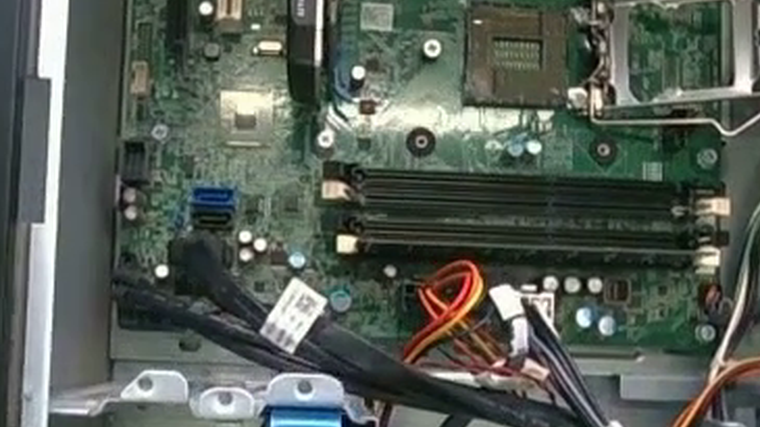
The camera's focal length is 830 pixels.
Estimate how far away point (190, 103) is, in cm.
33.3
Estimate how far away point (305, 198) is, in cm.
33.2
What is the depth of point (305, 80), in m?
0.283
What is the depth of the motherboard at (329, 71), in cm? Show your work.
Physical size ≈ 19.4 cm
Endpoints: (127, 70), (612, 74)
Size in the image = √((612 − 127)² + (74 − 70)²) = 485 px
Depth = focal length × physical size ÷ size in the image = 830 × 19.4 ÷ 485 = 33.2 cm
